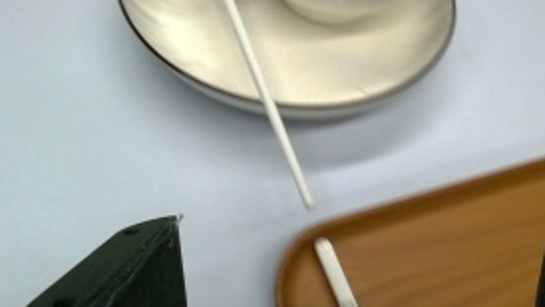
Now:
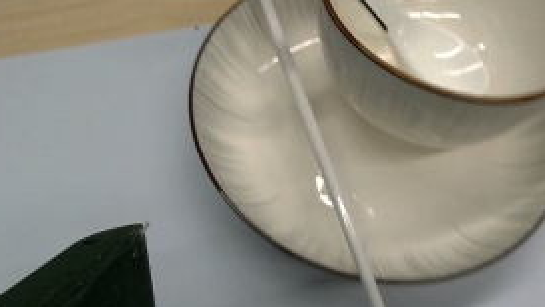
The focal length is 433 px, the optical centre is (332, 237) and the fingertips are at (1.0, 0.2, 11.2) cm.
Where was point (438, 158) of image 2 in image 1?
[348, 39]
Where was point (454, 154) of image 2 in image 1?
[363, 36]
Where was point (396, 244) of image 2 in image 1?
[306, 98]
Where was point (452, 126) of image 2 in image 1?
out of view
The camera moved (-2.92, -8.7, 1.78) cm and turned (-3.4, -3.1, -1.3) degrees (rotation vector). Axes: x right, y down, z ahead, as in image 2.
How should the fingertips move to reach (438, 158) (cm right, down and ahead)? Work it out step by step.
In image 1: (348, 39)
Lens distortion: small
Corrected for the turn = (348, 39) rotated by (3.4, 3.1, 1.3) degrees = (377, 7)
Shift in y = 7 - 158 = -151 px
Pixels from centre = 7 - 237 = -230 px
Depth = (focal length * move down - pixels from centre * move ahead) / shift = (433 * (-8.7) - (-230) * 1.78) / (-151) = (-3767.1 - (-409.4)) / (-151) = -3357.7 / (-151) = 22.2 cm
Right of the camera = (x - centre x) * depth / focal length = (438 - 332) * 22.2 / 433 = 5.4 cm
Down from the camera = (y - centre y) * depth / focal length = (158 - 237) * 22.2 / 433 = -4.1 cm
From the fingertips = (right, down, depth) - fingertips = (5.4, -4.1, 22.2) - (1.0, 0.2, 11.2) = (4.4, -4.3, 11.0) cm
Would closing now pinch that exact spot? no
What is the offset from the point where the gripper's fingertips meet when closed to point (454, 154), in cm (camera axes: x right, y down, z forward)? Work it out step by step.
In image 1: (363, 36)
Lens distortion: small
Corrected for the turn = (363, 36) rotated by (3.4, 3.1, 1.3) degrees = (393, 4)
Shift in y = 4 - 154 = -150 px
Pixels from centre = 4 - 237 = -233 px
Depth = (focal length * move down - pixels from centre * move ahead) / shift = (433 * (-8.7) - (-233) * 1.78) / (-150) = (-3767.1 - (-414.74)) / (-150) = -3352.36 / (-150) = 22.3 cm
Right of the camera = (x - centre x) * depth / focal length = (454 - 332) * 22.3 / 433 = 6.3 cm
Down from the camera = (y - centre y) * depth / focal length = (154 - 237) * 22.3 / 433 = -4.3 cm
From the fingertips = (right, down, depth) - fingertips = (6.3, -4.3, 22.3) - (1.0, 0.2, 11.2) = (5.3, -4.5, 11.1) cm
Would closing now pinch that exact spot? no
